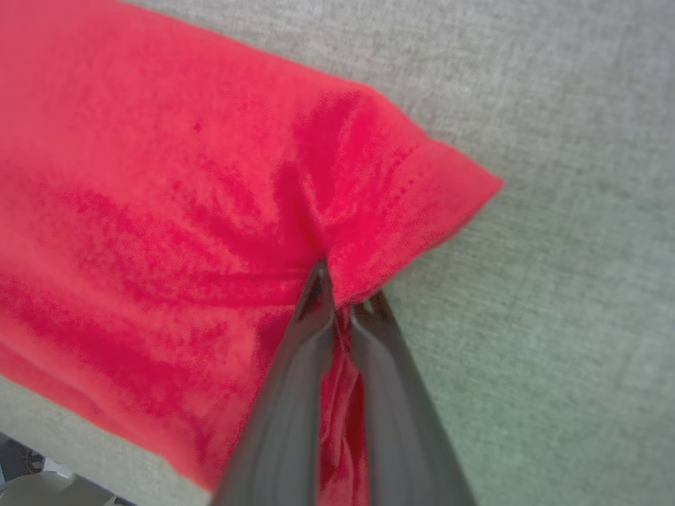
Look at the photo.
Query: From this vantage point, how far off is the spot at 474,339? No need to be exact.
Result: 9 centimeters.
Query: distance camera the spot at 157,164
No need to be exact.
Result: 10 centimeters.
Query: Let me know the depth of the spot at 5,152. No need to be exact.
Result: 11 centimeters.
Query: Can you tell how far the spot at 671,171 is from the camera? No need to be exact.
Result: 8 centimeters.
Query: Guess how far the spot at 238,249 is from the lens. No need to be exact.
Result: 10 centimeters.
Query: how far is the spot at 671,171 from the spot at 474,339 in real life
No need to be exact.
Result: 6 centimeters.
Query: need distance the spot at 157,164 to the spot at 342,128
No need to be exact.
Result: 5 centimeters.
